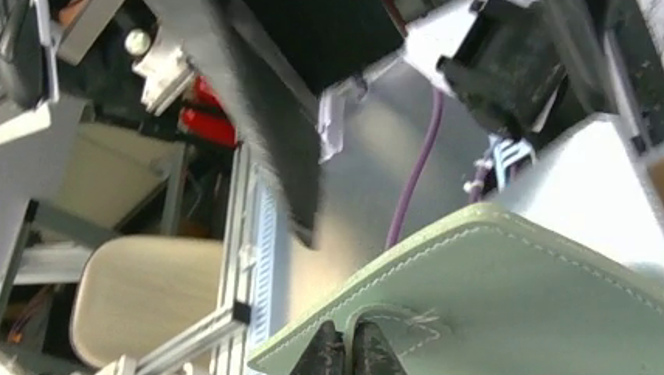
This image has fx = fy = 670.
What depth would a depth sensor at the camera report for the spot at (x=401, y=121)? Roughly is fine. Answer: 77 cm
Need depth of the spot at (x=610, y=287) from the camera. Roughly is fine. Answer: 13 cm
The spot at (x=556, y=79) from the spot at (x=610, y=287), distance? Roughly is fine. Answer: 36 cm
